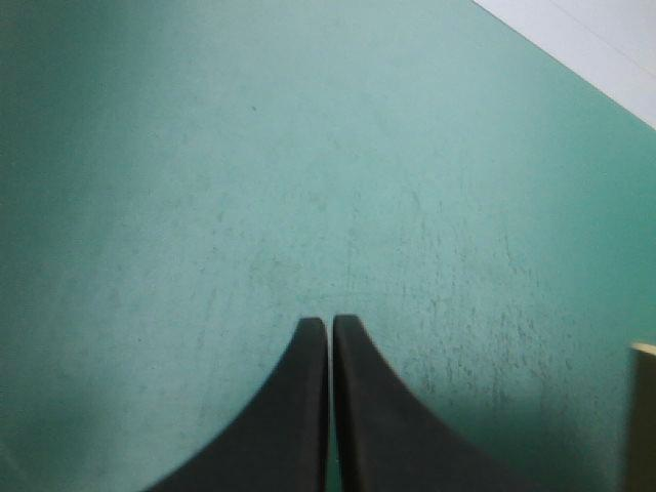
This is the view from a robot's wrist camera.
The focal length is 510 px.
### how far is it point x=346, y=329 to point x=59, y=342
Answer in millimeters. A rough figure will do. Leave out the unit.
197

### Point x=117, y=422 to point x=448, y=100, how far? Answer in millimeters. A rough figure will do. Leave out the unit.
370

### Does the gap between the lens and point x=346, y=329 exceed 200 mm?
no

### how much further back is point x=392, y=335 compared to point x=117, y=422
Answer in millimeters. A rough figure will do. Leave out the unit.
99

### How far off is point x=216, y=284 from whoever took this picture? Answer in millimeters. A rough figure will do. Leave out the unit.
298

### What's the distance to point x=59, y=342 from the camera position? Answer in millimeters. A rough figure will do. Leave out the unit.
248

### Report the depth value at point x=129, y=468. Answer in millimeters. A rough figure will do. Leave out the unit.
246

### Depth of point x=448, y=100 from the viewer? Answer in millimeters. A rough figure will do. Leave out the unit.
467

